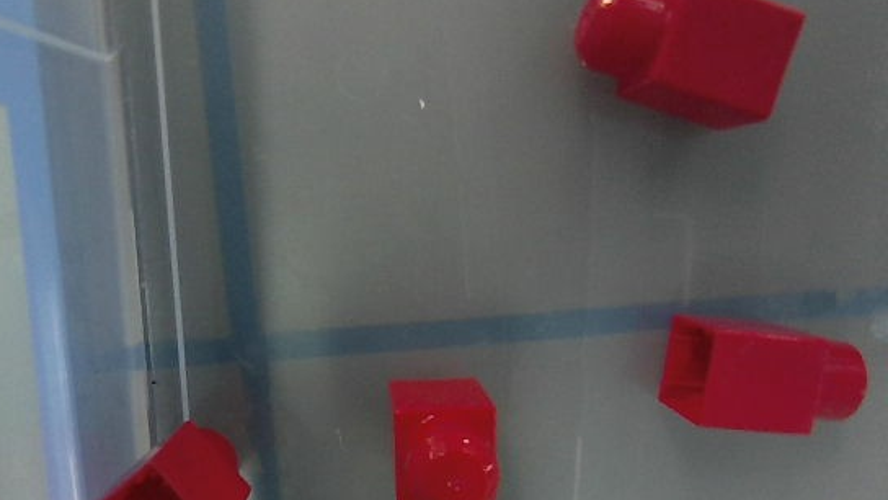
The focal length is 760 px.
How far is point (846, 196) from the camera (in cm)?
25.5
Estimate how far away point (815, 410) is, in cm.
23.0
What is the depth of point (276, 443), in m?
0.270
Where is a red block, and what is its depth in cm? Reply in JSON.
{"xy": [697, 51], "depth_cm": 21.3}
